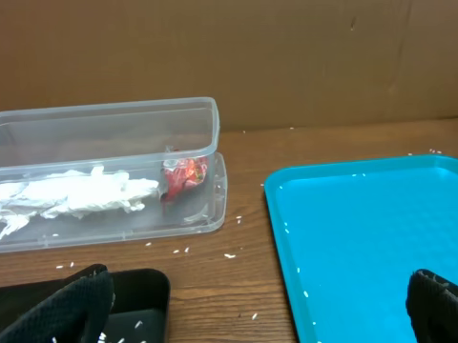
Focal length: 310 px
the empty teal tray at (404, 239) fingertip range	0.29 m
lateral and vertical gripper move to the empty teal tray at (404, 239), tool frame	0.16 m to the right / 0.14 m down
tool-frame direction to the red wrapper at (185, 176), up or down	down
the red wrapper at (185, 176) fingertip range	0.25 m
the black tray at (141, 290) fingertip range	0.21 m
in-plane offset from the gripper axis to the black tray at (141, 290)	0.10 m to the left / 0.13 m down
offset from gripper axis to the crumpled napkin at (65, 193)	0.21 m to the left / 0.10 m down
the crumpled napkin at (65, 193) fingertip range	0.32 m
